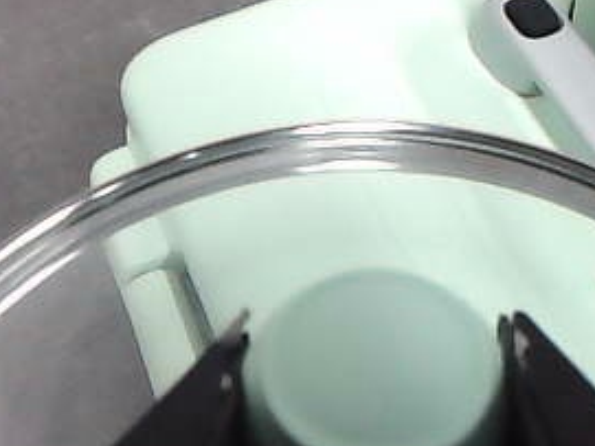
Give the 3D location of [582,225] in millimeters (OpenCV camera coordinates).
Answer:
(55, 1, 188)

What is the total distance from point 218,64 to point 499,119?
113mm

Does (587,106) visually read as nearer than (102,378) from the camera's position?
No

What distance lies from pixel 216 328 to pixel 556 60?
0.20 metres

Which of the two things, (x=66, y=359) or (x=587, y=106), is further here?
(x=587, y=106)

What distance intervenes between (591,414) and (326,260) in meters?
0.10

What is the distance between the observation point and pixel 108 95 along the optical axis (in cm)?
50.2

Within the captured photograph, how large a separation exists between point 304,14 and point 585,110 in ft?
0.43

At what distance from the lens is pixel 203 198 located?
0.19 m

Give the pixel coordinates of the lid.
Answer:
[99,315]

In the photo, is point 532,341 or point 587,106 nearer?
point 532,341

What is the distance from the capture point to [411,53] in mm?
388

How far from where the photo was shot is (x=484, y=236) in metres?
0.20

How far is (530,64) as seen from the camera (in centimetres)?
34.0

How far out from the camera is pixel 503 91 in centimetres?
37.3

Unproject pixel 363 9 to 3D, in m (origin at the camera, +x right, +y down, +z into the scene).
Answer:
(0.027, -0.087, 0.403)

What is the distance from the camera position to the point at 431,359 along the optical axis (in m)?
0.11

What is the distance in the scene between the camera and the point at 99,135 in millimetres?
491
